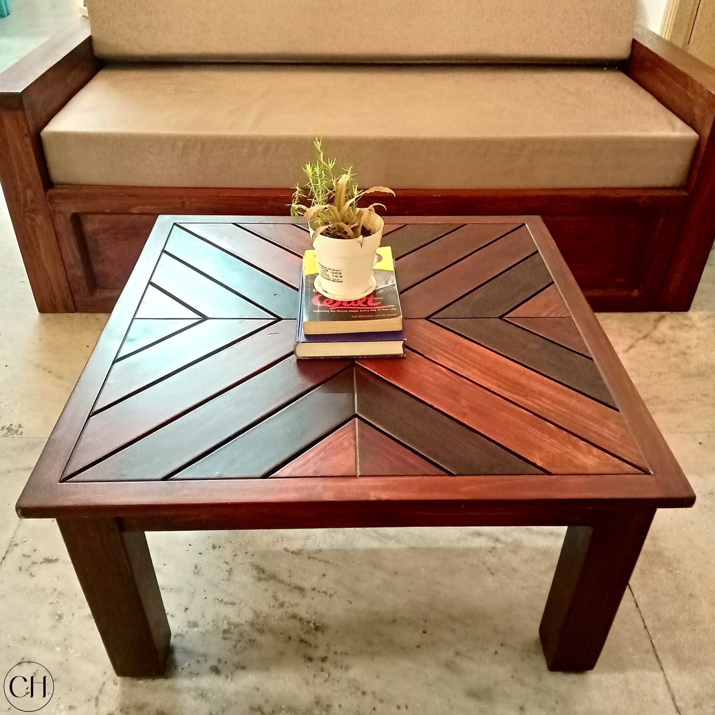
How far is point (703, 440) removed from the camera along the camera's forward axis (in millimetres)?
1546

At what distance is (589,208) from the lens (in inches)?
70.6

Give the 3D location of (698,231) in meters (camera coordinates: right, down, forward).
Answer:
(0.93, -0.34, 1.82)

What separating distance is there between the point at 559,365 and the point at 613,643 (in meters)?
0.50

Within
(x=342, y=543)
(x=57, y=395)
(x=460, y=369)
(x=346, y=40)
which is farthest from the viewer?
(x=346, y=40)

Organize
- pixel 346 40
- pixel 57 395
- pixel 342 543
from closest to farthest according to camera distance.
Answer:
pixel 342 543 < pixel 57 395 < pixel 346 40

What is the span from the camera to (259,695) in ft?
3.45

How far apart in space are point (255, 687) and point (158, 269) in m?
0.75

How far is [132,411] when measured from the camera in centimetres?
94

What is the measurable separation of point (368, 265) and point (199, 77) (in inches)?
50.1

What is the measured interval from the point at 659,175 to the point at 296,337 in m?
1.24

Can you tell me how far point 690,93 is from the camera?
5.75 feet

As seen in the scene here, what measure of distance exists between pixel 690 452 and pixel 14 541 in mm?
1445

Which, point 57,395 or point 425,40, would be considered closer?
point 57,395

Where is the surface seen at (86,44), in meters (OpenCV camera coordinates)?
(-0.80, -0.93, 1.97)

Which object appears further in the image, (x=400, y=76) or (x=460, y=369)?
(x=400, y=76)

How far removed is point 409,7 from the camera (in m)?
2.02

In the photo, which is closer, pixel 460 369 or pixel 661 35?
pixel 460 369

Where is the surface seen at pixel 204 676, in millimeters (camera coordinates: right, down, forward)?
(-246, 514, 1075)

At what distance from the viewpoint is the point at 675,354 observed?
5.92ft

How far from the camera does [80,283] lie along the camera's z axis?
6.13ft

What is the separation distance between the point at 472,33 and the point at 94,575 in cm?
186

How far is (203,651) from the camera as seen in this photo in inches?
43.7
